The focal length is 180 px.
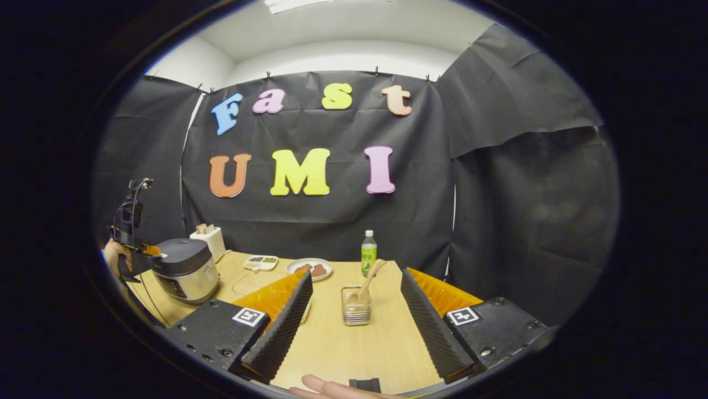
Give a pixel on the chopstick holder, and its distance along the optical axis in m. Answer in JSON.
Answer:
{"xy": [356, 310], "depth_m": 0.375}

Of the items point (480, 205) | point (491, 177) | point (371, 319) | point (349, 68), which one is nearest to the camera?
point (371, 319)

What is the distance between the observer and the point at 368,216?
1.012m

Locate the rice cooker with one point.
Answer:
(185, 269)

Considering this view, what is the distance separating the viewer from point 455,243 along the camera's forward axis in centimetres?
93.0

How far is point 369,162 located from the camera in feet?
3.312

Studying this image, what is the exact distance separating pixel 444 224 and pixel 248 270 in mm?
1091

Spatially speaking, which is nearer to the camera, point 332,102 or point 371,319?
point 371,319

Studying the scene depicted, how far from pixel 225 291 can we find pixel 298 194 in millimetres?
723

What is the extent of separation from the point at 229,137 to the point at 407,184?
1.169m

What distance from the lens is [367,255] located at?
68.5 cm

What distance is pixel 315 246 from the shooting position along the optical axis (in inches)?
39.95

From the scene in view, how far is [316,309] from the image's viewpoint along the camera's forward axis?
0.443 meters

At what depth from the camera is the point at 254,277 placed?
587 millimetres

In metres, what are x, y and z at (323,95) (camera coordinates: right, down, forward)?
(-0.203, -0.826, 0.983)

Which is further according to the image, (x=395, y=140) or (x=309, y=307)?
(x=395, y=140)

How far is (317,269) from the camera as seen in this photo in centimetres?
73.0

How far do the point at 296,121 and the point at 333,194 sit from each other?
0.589 metres

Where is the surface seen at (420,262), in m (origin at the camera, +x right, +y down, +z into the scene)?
(0.408, 0.410, 0.993)
